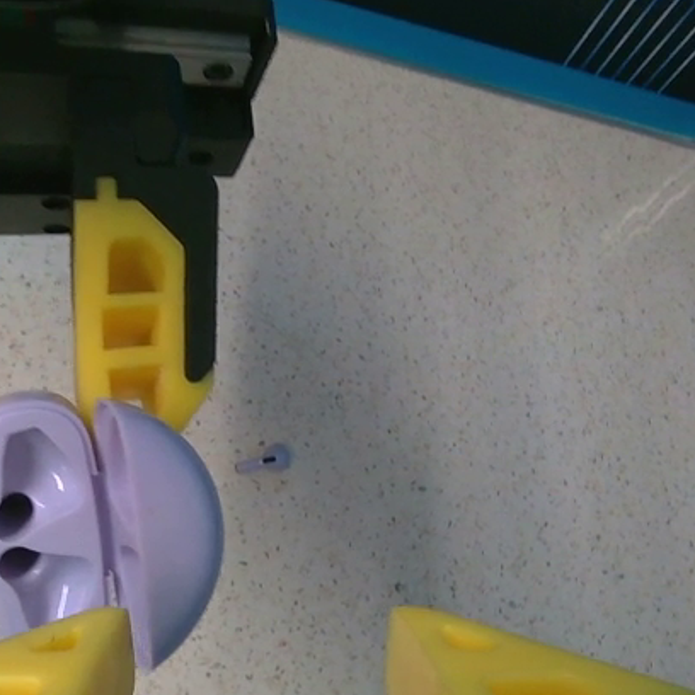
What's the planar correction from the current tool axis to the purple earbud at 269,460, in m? 0.009 m right, 0.136 m down
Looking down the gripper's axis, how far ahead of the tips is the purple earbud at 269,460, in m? 0.265 m
